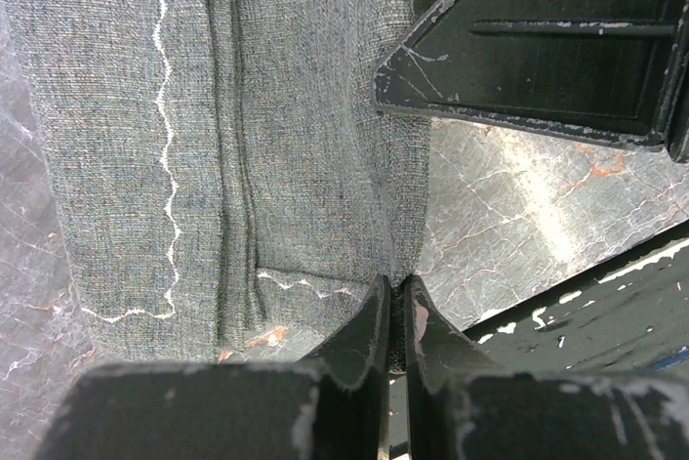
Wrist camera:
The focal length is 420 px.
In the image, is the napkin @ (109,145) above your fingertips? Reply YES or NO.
YES
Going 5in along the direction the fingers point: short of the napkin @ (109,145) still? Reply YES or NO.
NO
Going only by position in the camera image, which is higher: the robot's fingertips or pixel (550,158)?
pixel (550,158)
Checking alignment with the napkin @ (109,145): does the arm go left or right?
left
